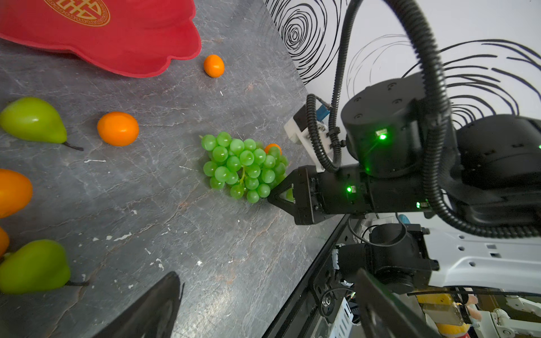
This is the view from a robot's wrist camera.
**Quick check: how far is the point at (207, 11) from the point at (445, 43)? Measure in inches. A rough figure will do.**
About 21 inches, straight-line.

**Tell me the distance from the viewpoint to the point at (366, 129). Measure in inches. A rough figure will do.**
It's roughly 6 inches from the lens.

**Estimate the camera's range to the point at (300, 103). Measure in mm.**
I'd estimate 518 millimeters.

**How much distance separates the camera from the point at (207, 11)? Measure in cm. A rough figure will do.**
Its depth is about 38 centimeters.

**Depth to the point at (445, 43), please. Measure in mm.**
I'd say 424 millimeters.

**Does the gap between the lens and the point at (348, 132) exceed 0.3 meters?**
no

